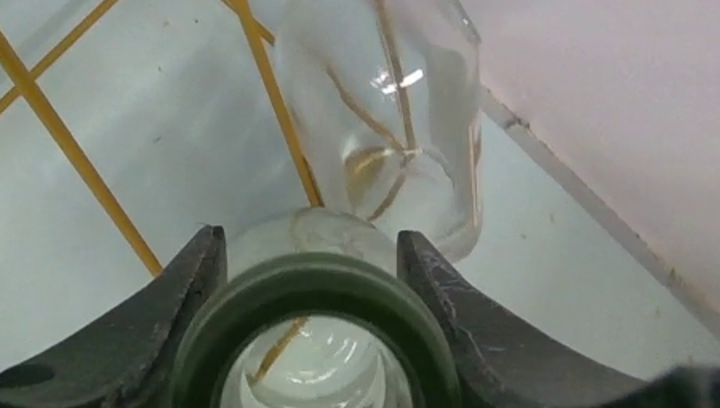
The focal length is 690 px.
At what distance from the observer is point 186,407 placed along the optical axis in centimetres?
8.1

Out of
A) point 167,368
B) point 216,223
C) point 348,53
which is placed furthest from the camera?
point 216,223

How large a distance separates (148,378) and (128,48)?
1.098 ft

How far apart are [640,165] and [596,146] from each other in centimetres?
3.2

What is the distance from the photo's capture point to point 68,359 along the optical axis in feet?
0.263

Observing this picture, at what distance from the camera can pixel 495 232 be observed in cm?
46.5

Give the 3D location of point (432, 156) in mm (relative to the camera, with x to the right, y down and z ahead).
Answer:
(32, -22, 308)

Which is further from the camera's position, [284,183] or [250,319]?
[284,183]

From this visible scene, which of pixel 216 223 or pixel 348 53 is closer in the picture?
pixel 348 53

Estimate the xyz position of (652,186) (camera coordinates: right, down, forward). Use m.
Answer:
(0.205, -0.013, 0.493)

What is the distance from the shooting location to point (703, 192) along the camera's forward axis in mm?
474

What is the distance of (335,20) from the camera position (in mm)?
264

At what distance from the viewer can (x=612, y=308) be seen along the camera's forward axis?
50.0 centimetres

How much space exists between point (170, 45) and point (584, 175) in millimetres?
315

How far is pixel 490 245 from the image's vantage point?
0.461 metres

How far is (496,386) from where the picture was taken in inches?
2.76

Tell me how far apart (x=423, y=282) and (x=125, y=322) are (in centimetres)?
4.7

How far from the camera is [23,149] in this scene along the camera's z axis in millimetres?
335

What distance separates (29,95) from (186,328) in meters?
0.131

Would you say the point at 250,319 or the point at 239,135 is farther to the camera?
the point at 239,135

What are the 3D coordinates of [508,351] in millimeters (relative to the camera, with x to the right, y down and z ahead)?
(17, 17, 84)

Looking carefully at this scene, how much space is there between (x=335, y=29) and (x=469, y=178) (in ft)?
0.344

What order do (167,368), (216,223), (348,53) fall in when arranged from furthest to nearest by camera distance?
(216,223), (348,53), (167,368)
